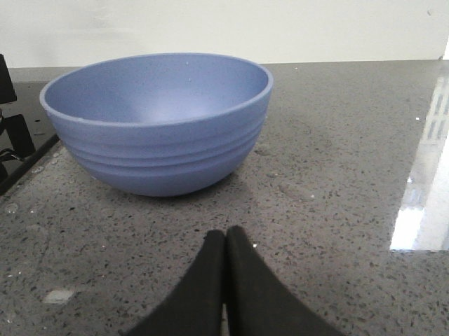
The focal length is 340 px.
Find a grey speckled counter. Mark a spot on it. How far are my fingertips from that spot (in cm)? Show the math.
Where the fingertips would meet: pixel (229, 253), depth ≈ 11.7 cm
Grey speckled counter: pixel (337, 161), depth ≈ 27.5 cm
Forward = object depth − fingertip depth = 27.5 − 11.7 = 15.8 cm
Right of the fingertips ≈ 8.7 cm
Down from the fingertips ≈ -3.1 cm
Total distance = √(forward² + right² + down²) = √(15.8² + 8.7² + (-3.1)²) = 18.3 cm
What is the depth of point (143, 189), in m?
0.204
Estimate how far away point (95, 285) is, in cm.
17.5
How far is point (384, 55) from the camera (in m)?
0.538
